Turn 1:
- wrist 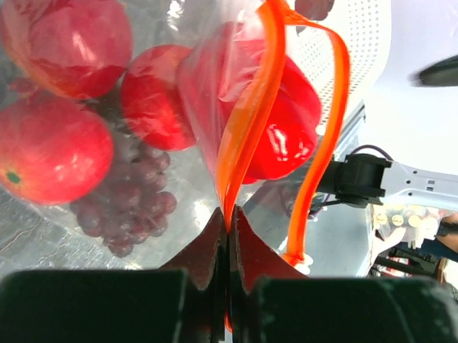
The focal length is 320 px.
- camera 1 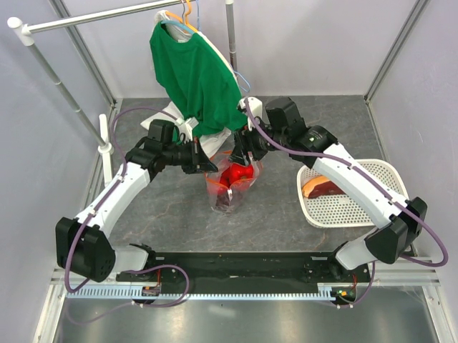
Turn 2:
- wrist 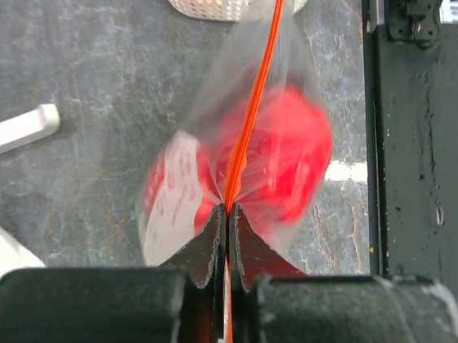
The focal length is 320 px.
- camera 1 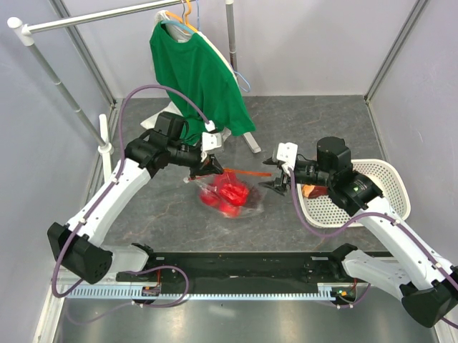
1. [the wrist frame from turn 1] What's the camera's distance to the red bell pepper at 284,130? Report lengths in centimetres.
17.4 centimeters
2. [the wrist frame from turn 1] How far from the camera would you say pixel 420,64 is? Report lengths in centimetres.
66.2 centimeters
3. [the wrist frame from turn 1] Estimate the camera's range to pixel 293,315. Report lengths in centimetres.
3.1 centimeters
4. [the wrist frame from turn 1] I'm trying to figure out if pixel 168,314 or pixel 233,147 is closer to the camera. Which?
pixel 168,314
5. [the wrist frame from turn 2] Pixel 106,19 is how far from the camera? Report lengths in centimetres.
43.4 centimeters
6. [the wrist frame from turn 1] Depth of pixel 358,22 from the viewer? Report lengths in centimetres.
61.7 centimeters
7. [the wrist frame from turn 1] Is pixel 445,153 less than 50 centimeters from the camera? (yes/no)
no
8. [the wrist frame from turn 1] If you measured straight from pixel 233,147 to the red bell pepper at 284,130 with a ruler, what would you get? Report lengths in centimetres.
5.0 centimeters
